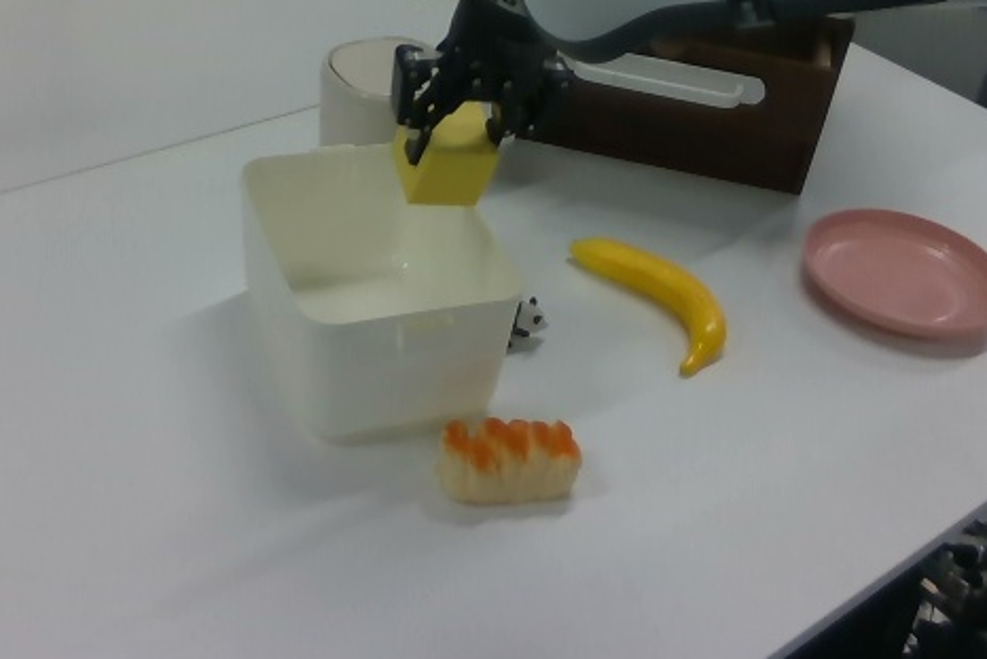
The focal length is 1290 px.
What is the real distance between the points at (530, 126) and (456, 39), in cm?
11.5
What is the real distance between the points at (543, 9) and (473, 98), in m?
0.235
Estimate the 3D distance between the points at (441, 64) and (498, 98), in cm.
6.1
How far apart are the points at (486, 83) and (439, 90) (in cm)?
3.7
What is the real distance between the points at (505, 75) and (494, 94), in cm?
2.2
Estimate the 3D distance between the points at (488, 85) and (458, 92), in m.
0.025
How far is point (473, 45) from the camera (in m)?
0.907
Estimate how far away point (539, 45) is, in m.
0.901
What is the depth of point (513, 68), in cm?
91.1
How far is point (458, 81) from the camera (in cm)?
94.6
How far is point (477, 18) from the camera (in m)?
0.894
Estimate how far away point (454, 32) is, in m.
0.921
